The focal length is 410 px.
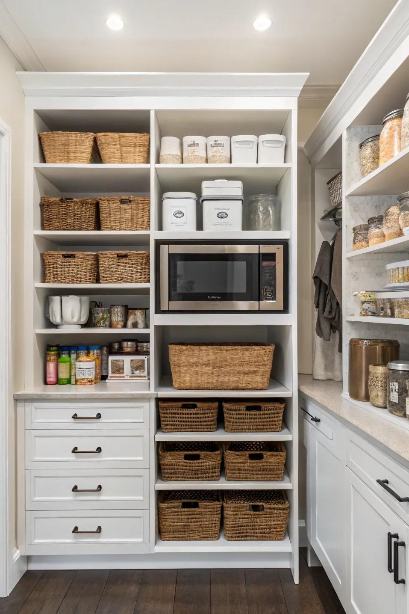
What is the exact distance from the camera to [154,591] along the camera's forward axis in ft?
6.47

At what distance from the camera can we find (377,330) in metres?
2.02

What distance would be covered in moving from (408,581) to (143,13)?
95.5 inches

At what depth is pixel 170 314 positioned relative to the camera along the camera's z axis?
7.02 feet

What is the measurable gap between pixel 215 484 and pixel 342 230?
143cm

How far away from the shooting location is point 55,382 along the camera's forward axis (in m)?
2.29

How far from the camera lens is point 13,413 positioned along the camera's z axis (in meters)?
2.08

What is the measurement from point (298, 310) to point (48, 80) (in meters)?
1.92

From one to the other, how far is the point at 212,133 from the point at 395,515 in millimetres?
2110

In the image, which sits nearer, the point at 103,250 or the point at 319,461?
the point at 319,461

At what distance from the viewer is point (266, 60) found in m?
2.33

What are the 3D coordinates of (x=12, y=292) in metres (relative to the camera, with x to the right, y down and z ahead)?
(-0.95, -0.07, 2.03)

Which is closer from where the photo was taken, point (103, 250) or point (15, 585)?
point (15, 585)

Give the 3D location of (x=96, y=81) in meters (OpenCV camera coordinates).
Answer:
(-0.54, -1.14, 2.09)

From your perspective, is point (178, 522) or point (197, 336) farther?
point (197, 336)

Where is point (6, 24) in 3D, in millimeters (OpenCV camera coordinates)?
(-930, -1325, 1950)

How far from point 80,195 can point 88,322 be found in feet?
2.71

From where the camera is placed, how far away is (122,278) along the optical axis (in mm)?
2215

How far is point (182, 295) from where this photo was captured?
6.99 ft

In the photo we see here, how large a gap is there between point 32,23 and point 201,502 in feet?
8.26

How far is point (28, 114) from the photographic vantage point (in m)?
2.17
